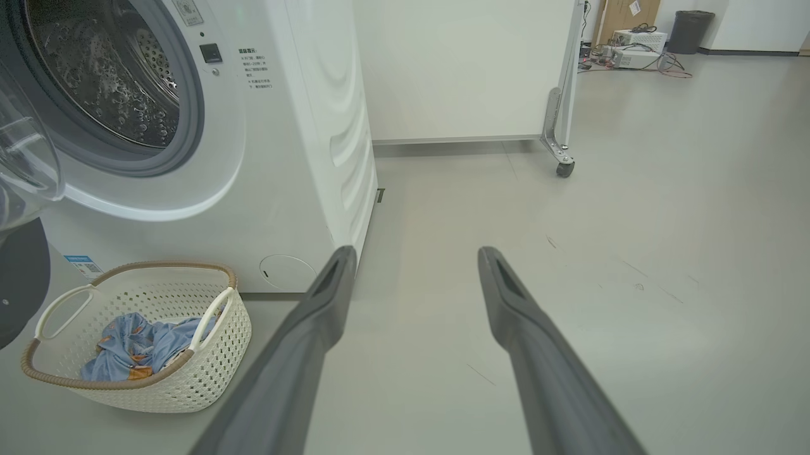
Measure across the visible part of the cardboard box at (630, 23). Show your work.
Physical size ≈ 45.0 cm
Edge pixels: (596, 23), (654, 23)
Size in the image = 654 - 596 = 58 px
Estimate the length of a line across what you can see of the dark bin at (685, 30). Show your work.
Physical size ≈ 21.4 cm
Edge pixels: (672, 27), (703, 35)
Size in the image = sqrt((703 - 672)^2 + (35 - 27)^2) = 32 px
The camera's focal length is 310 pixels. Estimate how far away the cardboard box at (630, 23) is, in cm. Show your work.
Distance = focal length * physical size / size in the image = 310 * 45.0 / 58 = 240.5 cm
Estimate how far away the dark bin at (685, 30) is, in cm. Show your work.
Distance = focal length * physical size / size in the image = 310 * 21.4 / 32 = 207.3 cm
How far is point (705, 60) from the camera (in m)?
2.084
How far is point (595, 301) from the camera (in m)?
0.606
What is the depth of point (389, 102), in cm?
101.1
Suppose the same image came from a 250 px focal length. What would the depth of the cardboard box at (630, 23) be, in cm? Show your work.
Distance = focal length * physical size / size in the image = 250 * 45.0 / 58 = 194.0 cm
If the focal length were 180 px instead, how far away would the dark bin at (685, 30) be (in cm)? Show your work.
Distance = focal length * physical size / size in the image = 180 * 21.4 / 32 = 120.4 cm
